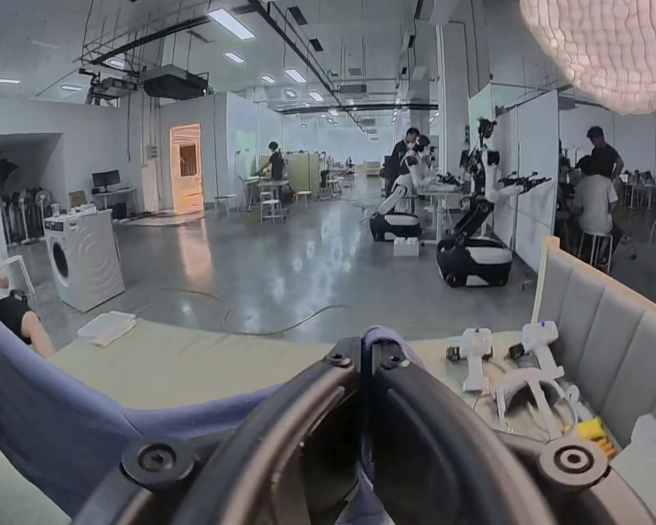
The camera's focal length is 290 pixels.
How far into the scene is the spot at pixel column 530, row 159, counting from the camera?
The depth is 2.32 m.
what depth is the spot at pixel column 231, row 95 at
Maybe 6.11 m.
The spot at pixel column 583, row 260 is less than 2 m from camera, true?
nope
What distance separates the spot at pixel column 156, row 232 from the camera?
The spot at pixel column 156, row 232 sits about 5.22 m away.
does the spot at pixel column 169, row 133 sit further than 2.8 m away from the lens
yep
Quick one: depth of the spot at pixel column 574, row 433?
Somewhere near 0.46 m.
